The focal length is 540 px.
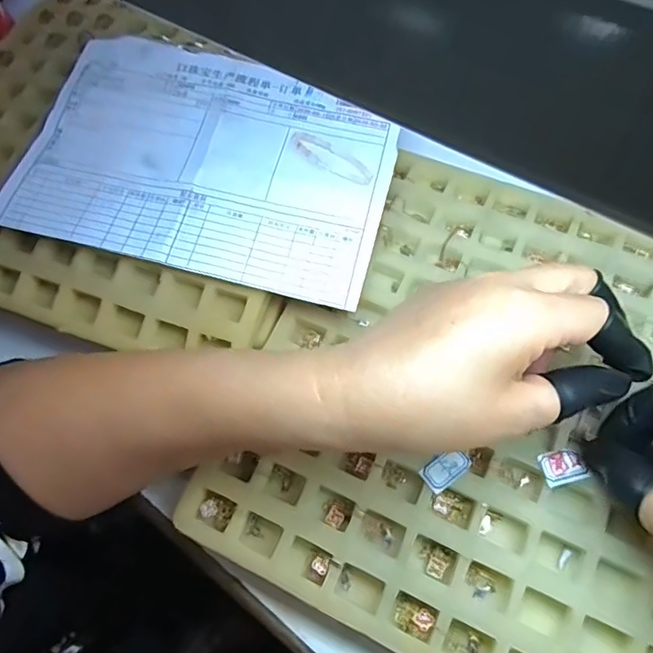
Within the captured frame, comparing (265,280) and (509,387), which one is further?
(265,280)

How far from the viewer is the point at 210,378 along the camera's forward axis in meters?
0.23

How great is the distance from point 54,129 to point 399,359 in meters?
0.27

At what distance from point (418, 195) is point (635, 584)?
0.24 m

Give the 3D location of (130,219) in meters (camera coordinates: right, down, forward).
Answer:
(-0.109, -0.059, 0.301)

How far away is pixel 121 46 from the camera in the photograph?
34.4 cm

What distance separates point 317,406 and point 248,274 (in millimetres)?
109

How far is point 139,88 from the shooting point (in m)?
0.34

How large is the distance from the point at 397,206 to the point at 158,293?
153mm

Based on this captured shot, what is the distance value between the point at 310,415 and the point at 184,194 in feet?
0.54

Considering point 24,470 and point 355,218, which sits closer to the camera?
point 24,470

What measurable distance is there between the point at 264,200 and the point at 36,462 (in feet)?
0.57

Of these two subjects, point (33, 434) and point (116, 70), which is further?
point (116, 70)

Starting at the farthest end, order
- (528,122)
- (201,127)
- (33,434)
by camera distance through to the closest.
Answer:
(528,122) > (201,127) > (33,434)

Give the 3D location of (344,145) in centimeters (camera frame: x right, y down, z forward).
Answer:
(1.1, -10.8, 32.3)

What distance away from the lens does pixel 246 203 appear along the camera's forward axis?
1.006 feet

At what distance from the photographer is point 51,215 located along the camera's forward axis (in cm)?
29.6

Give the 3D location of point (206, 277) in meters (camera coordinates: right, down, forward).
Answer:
(-0.065, -0.027, 0.293)

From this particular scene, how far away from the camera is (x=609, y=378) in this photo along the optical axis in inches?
8.80

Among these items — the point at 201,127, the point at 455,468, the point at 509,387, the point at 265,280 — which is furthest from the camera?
the point at 201,127

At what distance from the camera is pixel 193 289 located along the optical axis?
11.62 inches

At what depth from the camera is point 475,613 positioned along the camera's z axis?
0.789ft

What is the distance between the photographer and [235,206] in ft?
1.00
